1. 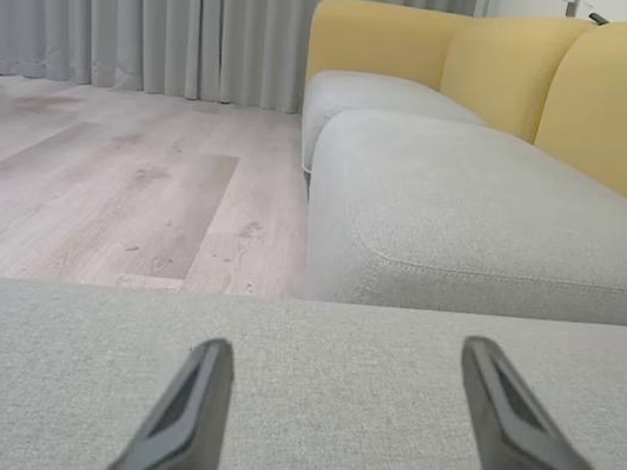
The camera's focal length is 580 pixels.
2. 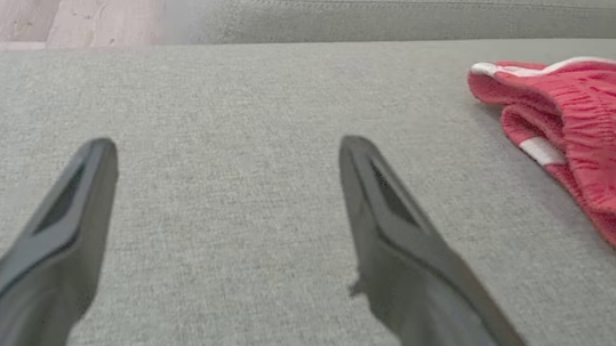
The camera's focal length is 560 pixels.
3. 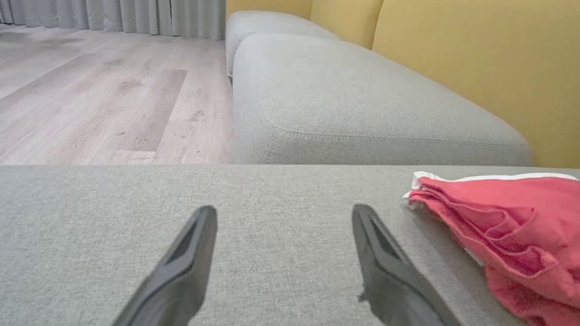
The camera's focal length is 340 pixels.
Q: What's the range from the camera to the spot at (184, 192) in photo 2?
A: It's about 0.23 meters away.
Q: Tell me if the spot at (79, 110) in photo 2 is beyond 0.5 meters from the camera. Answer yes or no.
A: No.
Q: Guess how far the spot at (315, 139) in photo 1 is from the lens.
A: Around 1.88 meters.
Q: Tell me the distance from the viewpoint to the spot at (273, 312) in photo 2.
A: Estimated at 0.19 meters.
